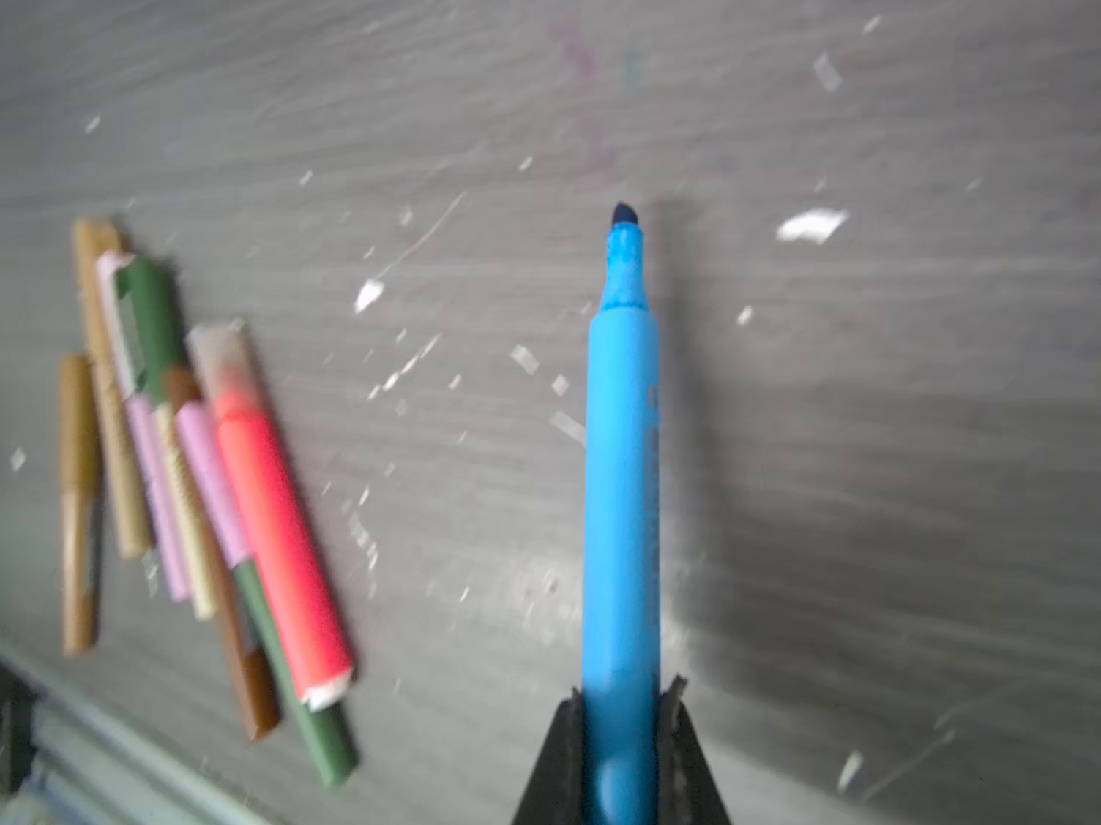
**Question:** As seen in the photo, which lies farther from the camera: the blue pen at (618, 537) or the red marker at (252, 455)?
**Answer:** It would be the red marker.

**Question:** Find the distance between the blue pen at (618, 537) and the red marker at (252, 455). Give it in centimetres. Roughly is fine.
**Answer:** It's about 15 cm.

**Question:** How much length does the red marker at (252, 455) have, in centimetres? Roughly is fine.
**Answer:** Roughly 14 cm.

